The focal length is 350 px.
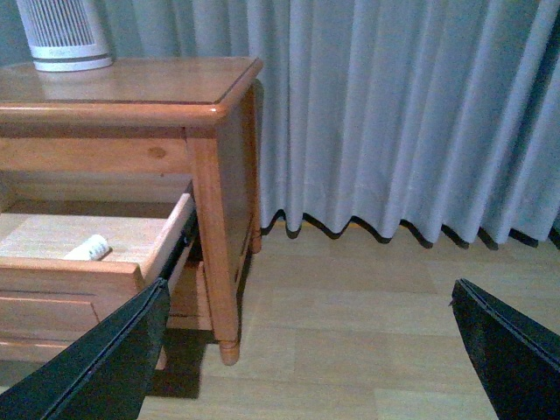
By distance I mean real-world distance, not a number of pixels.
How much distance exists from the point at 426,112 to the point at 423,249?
1.291ft

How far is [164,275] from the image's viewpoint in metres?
0.395

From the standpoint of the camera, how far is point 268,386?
0.648 metres

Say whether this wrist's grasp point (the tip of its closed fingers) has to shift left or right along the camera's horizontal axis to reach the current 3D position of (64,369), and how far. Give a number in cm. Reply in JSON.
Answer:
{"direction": "left", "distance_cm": 4.9}

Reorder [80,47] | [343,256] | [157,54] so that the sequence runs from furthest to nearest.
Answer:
[343,256] → [157,54] → [80,47]

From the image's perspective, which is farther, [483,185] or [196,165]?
[483,185]

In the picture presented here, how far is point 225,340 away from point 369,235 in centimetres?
61.2

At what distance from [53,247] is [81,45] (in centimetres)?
36.6

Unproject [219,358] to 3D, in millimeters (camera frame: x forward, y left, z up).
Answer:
(702, 124, -291)

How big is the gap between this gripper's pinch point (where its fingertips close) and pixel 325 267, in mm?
870

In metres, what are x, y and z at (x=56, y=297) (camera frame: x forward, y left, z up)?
(0.334, 0.217, -0.080)

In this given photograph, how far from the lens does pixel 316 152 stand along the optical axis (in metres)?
0.944

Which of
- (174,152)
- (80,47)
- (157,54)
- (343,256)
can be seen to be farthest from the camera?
(343,256)

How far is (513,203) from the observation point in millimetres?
918

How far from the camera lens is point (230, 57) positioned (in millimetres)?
766

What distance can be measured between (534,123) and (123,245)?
0.916m

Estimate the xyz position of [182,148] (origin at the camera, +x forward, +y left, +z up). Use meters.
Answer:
(0.449, 0.126, 0.085)

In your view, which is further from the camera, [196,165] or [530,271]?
[530,271]

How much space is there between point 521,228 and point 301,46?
817 mm

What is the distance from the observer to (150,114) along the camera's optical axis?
0.413 m

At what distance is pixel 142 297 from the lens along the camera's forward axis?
0.289 ft

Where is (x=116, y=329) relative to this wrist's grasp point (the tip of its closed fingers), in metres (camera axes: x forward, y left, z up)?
(-0.024, 0.044, -0.003)

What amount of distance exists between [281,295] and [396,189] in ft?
1.391

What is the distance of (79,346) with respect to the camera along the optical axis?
2.82 inches

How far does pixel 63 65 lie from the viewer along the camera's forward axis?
0.620 metres

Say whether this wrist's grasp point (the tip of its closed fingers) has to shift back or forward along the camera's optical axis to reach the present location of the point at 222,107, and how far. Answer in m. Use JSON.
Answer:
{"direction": "forward", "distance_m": 0.314}

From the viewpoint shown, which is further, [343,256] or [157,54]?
[343,256]
